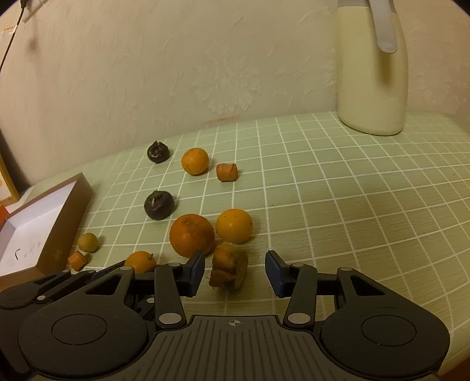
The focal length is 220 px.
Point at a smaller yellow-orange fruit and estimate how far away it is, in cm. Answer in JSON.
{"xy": [194, 160], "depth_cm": 29.1}
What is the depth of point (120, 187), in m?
0.342
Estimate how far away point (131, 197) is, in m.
0.311
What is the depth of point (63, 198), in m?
0.347
